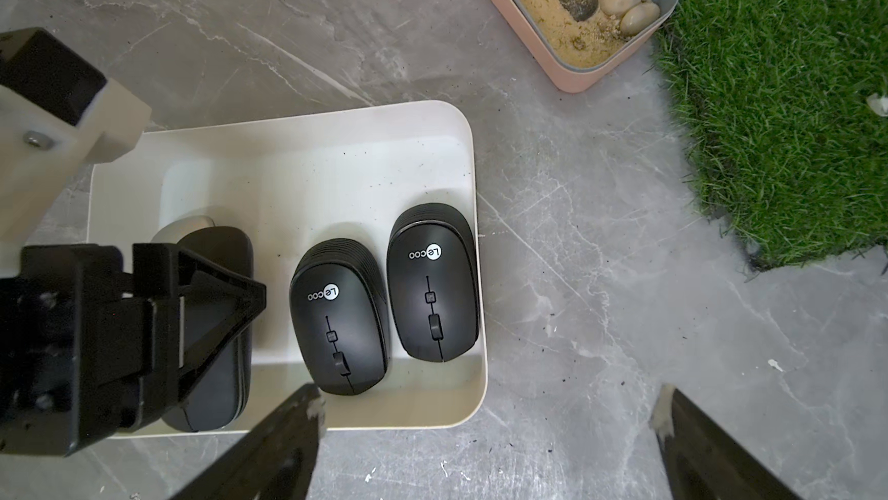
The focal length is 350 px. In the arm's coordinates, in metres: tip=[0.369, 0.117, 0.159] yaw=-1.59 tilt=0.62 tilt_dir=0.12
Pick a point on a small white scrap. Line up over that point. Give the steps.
Small white scrap: pixel (882, 105)
Where the gripper would land: (505, 316)
Error right in the image ≈ 0.233 m
Error up in the image ≈ 0.124 m
Image right, in the arm's axes = (cos(yaw), sin(yaw)) = (cos(-1.59), sin(-1.59)) = (-0.019, -1.000)
Image up, in the arm's axes = (-sin(yaw), cos(yaw)) = (1.000, -0.019)
Move = error right × image right + error up × image up = 0.233 × (-0.019, -1.000) + 0.124 × (1.000, -0.019) = (0.120, -0.235) m
Target = tip + move = (0.369, 0.117) + (0.120, -0.235) = (0.489, -0.118) m
Length of the move = √(0.120² + (-0.235)²) = 0.264 m
Lined up before the move (within 0.02 m)? 0.264 ≥ 0.02, so no
